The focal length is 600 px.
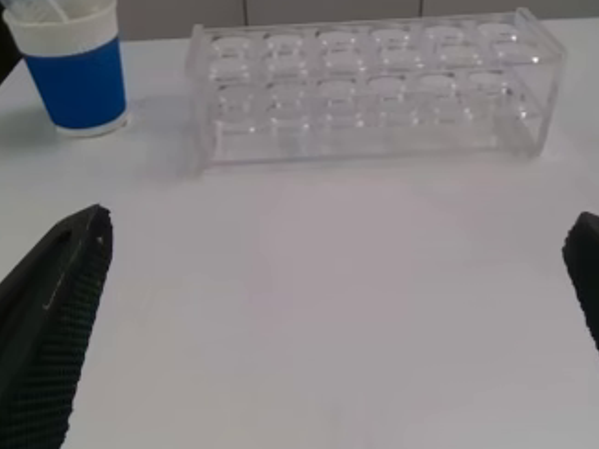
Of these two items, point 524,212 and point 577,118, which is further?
point 577,118

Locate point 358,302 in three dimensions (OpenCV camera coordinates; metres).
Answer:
(0.031, 0.041, 0.311)

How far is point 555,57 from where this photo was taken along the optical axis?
377 mm

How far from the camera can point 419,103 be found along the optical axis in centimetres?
40.3

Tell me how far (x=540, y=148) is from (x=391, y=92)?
0.362 ft

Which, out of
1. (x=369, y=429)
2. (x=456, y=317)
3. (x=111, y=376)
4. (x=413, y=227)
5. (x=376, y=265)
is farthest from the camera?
(x=413, y=227)

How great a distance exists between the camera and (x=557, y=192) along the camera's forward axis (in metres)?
0.38

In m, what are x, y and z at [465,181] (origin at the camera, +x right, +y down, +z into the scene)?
(0.108, -0.028, 0.395)

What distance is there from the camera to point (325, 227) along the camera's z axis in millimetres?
362

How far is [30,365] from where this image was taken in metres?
0.08

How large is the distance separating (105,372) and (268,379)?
7.9 cm

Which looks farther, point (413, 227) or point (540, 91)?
point (540, 91)

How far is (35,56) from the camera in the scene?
414 millimetres

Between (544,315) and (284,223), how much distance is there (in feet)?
0.51

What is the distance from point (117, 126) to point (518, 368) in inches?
13.45

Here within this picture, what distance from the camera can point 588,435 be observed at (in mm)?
247

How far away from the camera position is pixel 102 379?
0.906 feet

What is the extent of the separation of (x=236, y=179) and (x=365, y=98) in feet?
0.33

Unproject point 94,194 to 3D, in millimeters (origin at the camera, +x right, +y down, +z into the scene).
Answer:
(-137, -20, 398)

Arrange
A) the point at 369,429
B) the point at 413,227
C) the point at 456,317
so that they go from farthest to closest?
1. the point at 413,227
2. the point at 456,317
3. the point at 369,429

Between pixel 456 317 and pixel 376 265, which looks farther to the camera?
pixel 376 265

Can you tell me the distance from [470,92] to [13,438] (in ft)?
1.24

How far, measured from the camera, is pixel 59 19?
1.423ft
